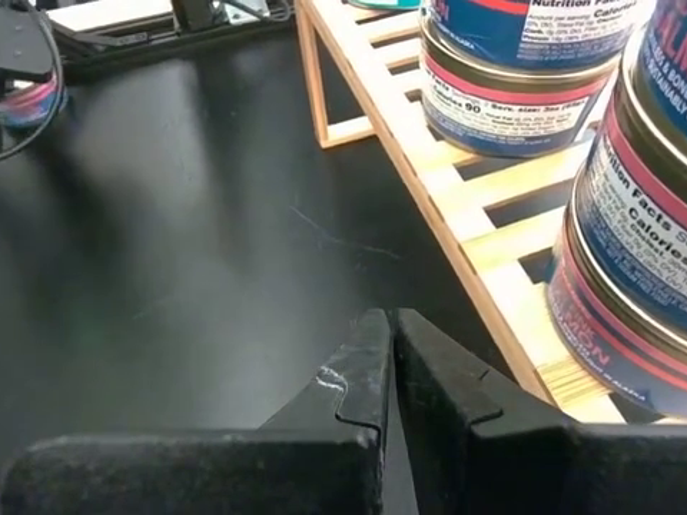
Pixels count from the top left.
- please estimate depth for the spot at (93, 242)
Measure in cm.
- 41.2 cm
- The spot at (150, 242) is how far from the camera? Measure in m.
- 0.407 m
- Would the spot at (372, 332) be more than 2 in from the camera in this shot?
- Yes
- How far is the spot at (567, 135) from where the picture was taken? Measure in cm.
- 18.9 cm
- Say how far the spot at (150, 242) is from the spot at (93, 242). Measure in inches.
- 2.1 in
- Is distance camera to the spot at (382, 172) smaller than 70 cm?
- Yes
